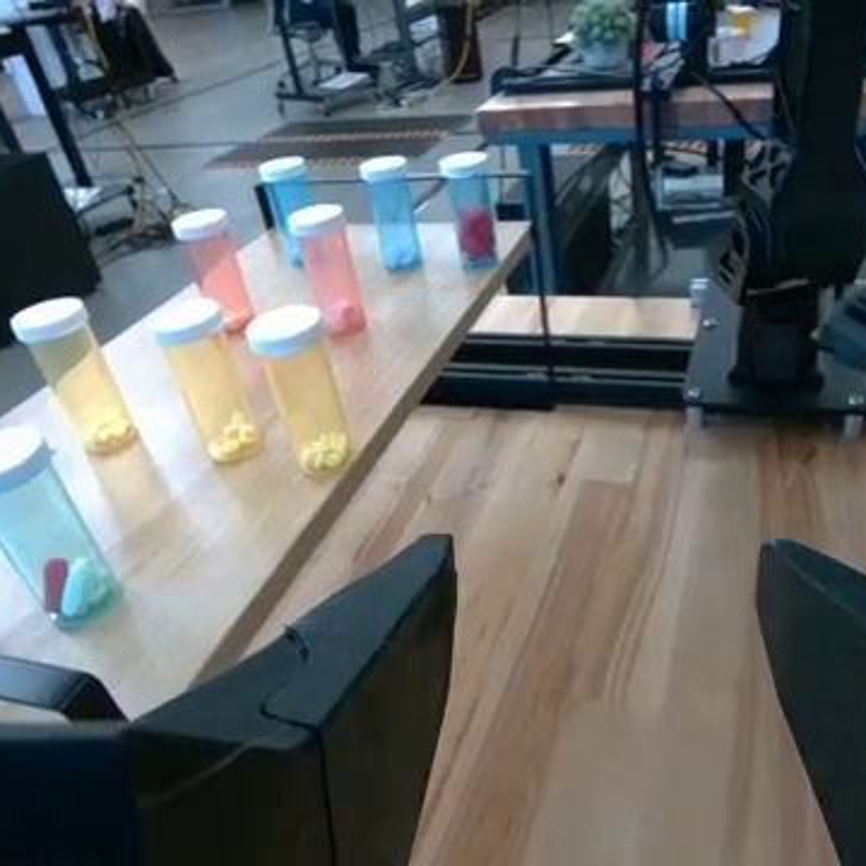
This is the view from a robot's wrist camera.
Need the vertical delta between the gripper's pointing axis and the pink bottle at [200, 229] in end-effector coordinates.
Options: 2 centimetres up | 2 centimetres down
2 centimetres up
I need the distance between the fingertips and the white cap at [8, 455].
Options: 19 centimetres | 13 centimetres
19 centimetres
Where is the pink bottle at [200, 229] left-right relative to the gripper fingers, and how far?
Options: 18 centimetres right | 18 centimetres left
18 centimetres left
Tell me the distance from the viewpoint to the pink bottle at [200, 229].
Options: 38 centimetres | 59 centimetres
38 centimetres
